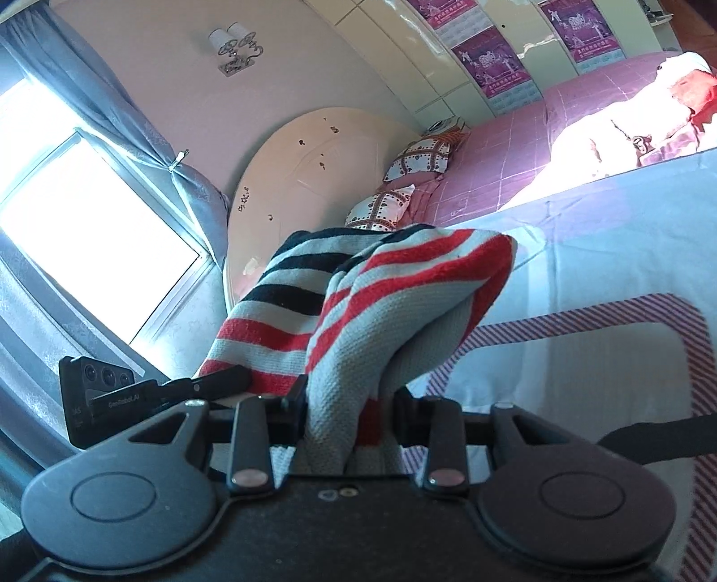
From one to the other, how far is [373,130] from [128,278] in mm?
1635

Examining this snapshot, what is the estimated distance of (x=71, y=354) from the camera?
75.0 cm

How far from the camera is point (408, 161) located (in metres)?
1.68

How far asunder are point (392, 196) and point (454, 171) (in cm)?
38.9

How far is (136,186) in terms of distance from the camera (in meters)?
1.11

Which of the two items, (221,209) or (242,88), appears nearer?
(221,209)

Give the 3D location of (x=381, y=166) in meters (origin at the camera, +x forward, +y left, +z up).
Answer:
(1.886, -0.182, 0.839)

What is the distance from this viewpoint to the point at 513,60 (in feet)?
5.21

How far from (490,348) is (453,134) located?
1.81m

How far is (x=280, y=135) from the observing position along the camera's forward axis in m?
1.46

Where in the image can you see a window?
(81, 223)

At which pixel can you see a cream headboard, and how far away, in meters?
(304, 169), 1.519 meters

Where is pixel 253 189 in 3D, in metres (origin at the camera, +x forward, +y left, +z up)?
(1.333, 0.421, 0.501)

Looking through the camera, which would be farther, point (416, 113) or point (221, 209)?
point (416, 113)

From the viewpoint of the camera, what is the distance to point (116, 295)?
106.5 centimetres

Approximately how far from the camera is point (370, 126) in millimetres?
1884

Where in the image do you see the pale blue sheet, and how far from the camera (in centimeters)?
(605, 214), 26.9 centimeters

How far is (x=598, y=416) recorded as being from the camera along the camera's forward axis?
6.38 inches

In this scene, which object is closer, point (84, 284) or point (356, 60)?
point (84, 284)

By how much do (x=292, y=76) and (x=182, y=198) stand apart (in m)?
1.11
